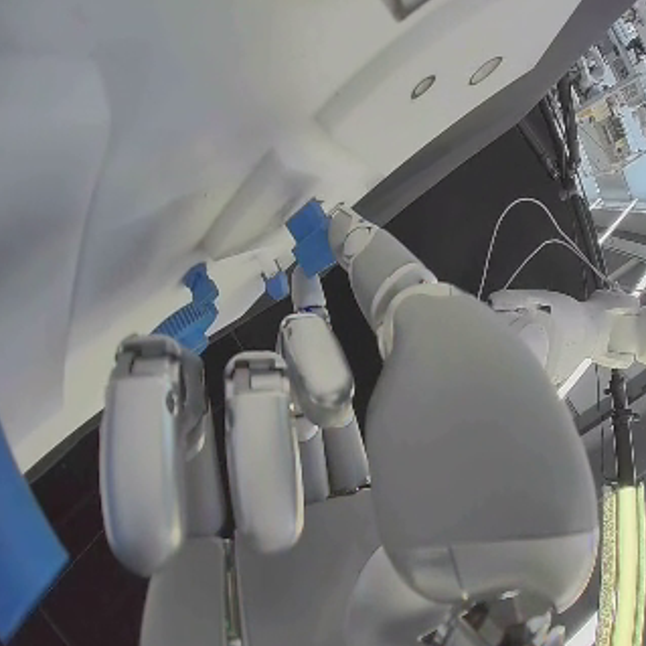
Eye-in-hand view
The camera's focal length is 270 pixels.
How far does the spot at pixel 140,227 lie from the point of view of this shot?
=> 3.0 in
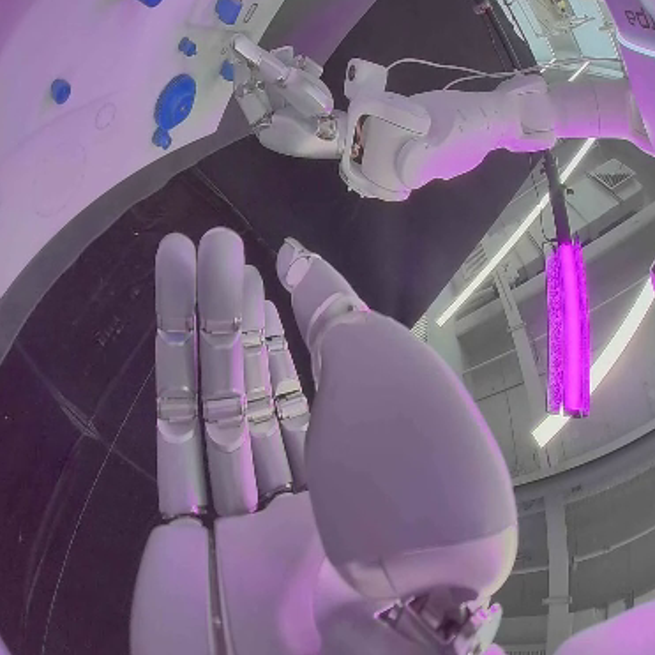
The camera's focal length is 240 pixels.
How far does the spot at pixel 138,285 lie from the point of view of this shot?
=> 24.3 in
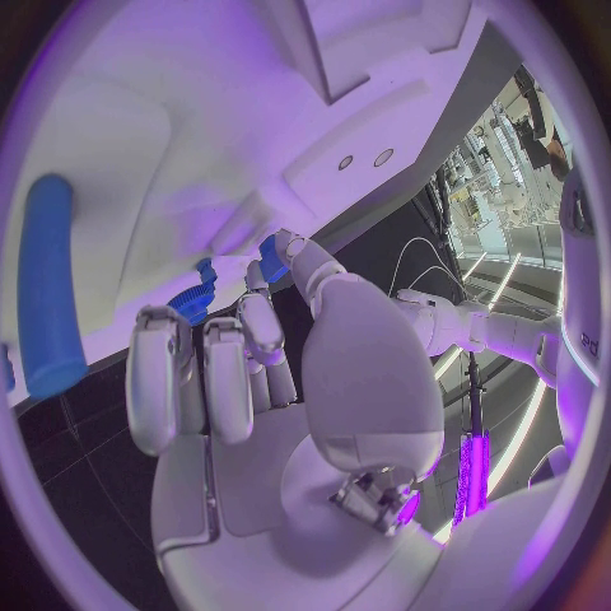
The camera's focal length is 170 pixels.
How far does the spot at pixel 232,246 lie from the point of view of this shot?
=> 4.9 in
